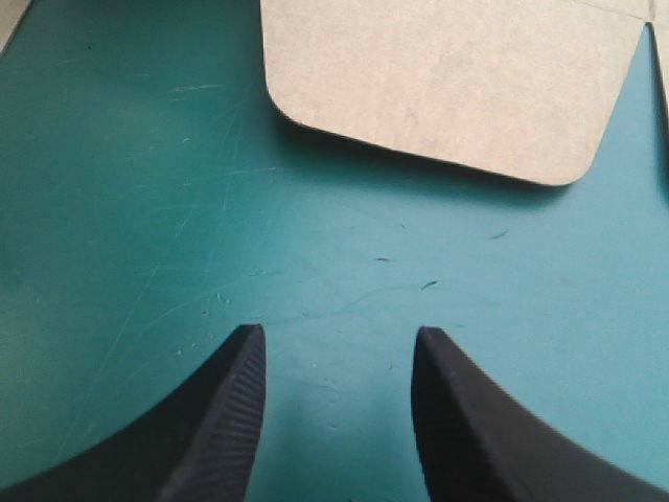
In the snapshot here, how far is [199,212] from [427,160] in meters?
0.081

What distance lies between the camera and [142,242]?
0.167 meters

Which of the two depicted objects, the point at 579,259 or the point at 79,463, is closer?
the point at 79,463

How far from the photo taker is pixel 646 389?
0.510 feet

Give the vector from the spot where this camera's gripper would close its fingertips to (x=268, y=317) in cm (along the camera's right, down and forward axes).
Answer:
(-2.2, -0.4, 3.7)

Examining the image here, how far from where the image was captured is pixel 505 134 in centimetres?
17.7

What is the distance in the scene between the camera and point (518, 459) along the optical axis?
70 mm

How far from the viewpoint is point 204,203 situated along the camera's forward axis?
0.567 ft

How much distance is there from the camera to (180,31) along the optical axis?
20.0 centimetres

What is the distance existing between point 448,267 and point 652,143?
0.297ft

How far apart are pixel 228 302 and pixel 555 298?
0.338 ft

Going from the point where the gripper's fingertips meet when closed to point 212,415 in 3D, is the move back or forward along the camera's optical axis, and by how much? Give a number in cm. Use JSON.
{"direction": "back", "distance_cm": 4.2}

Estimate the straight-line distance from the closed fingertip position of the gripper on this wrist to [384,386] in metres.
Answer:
0.037

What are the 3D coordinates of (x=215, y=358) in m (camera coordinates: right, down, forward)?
(-0.023, 0.025, 0.099)

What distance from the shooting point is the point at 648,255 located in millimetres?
171

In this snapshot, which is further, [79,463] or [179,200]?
[179,200]

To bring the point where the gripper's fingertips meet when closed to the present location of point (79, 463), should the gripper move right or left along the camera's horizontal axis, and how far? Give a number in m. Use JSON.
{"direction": "left", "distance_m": 0.034}

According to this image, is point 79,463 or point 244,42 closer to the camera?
point 79,463

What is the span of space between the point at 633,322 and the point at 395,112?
0.101 metres

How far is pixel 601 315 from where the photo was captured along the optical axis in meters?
0.163

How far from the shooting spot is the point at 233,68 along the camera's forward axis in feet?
0.637

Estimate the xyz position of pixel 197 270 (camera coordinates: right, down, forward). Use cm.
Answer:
(-4.3, 1.4, 16.4)

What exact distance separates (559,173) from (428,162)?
0.142ft

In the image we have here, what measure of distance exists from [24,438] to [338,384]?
8.8cm

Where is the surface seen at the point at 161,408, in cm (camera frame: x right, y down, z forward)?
(-2.7, 2.9, 8.2)
